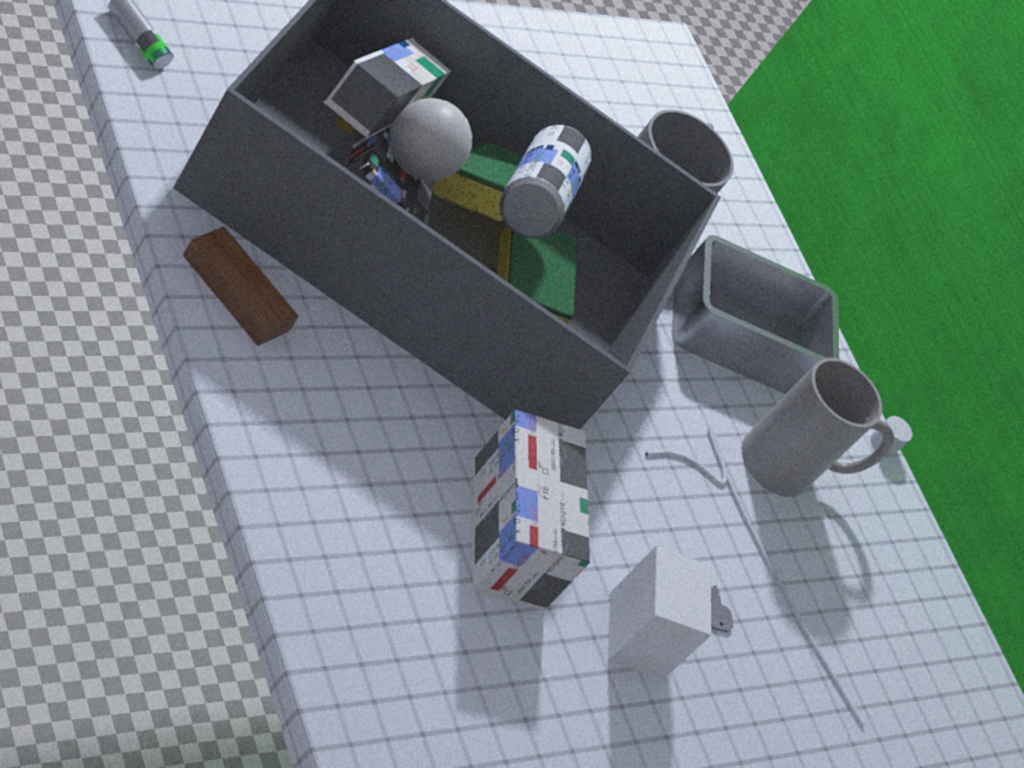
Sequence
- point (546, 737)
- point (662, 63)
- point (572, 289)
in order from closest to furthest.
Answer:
point (546, 737)
point (572, 289)
point (662, 63)

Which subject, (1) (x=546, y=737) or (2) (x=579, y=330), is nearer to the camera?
(1) (x=546, y=737)

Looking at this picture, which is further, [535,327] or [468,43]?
[468,43]

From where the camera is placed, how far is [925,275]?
6.762 feet

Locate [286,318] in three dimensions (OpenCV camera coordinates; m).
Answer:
(-0.176, -0.051, 1.588)

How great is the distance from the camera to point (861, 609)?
1.74m

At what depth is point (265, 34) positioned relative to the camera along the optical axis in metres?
1.80

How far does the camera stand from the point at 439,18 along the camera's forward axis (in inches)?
69.38

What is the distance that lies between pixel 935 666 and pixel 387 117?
65.6 centimetres

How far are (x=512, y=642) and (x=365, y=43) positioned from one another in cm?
58.2

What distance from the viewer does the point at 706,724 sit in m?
1.58

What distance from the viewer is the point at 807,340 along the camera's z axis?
6.206 ft

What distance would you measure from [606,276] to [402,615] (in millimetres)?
453

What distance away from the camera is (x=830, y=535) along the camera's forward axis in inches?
69.71

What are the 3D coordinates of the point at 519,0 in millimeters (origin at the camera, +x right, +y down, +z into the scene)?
(13, -643, 3415)

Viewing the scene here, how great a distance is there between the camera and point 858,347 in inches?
84.33

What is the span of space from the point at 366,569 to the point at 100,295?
1.21 metres

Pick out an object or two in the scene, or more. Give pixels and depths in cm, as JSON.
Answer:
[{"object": "mug", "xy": [816, 429], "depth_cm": 170.6}, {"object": "ball", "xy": [431, 139], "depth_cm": 163.0}]
